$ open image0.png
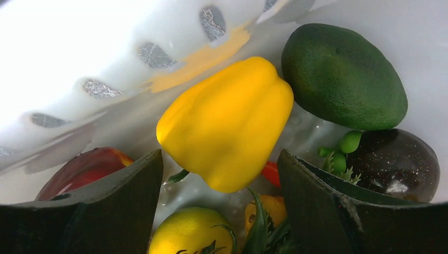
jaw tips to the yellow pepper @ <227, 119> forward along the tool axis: 0.008 meters
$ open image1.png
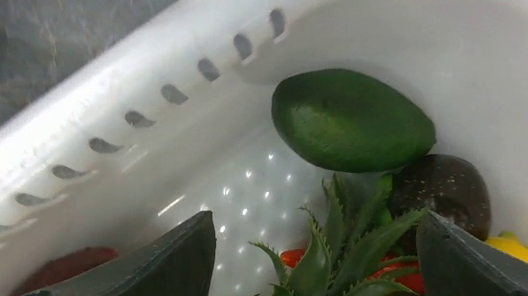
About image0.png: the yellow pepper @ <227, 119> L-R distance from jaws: 0.004 meters to the right
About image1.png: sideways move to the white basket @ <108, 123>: 0.053 meters to the left
